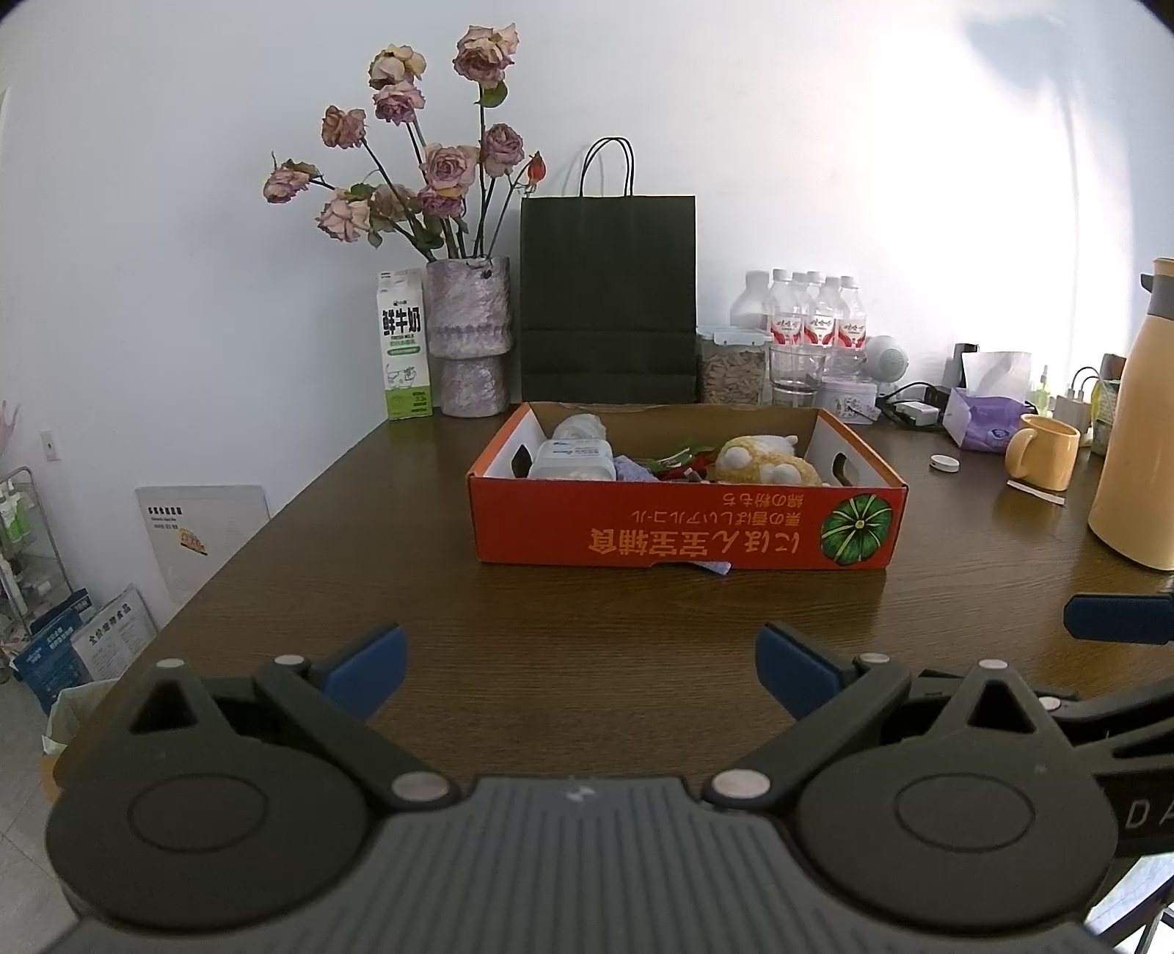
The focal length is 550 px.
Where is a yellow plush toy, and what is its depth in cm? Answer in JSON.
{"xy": [763, 461], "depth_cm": 47.8}
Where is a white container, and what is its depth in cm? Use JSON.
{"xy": [573, 461], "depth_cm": 41.8}
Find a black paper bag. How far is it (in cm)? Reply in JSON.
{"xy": [608, 293], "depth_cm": 75.2}
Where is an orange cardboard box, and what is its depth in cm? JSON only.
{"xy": [682, 531], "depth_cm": 39.1}
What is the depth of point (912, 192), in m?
0.745
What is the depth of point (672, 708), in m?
0.278
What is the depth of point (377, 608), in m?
0.367
